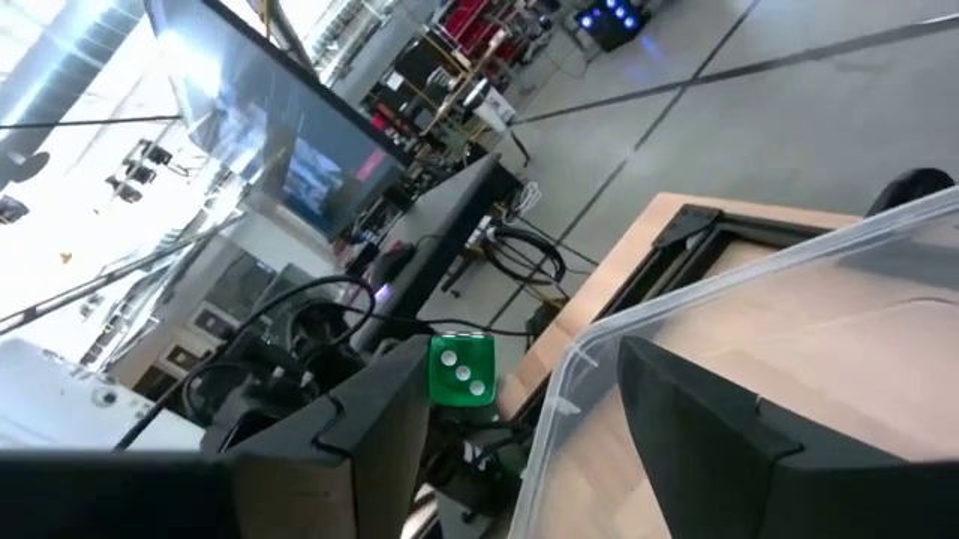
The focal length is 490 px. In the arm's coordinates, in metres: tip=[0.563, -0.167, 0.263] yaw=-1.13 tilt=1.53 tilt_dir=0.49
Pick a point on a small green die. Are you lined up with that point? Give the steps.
Small green die: at (462, 372)
Spot straight below the gripper: (526, 353)
Error right in the image ≈ -0.011 m
Error up in the image ≈ -0.005 m
Image right, in the arm's axes = (cos(yaw), sin(yaw)) = (cos(-1.13), sin(-1.13)) = (0.427, -0.904)
Image up, in the arm's axes = (-sin(yaw), cos(yaw)) = (0.904, 0.427)
Move = error right · image right + error up · image up = -0.011 · (0.427, -0.904) + (-0.005) · (0.904, 0.427) = (-0.009, 0.008) m
Target = tip + move = (0.563, -0.167) + (-0.009, 0.008) = (0.554, -0.159) m
Distance to move = √((-0.009)² + 0.008²) = 0.012 m
Lined up (within 0.02 m)? 0.012 < 0.02, so yes
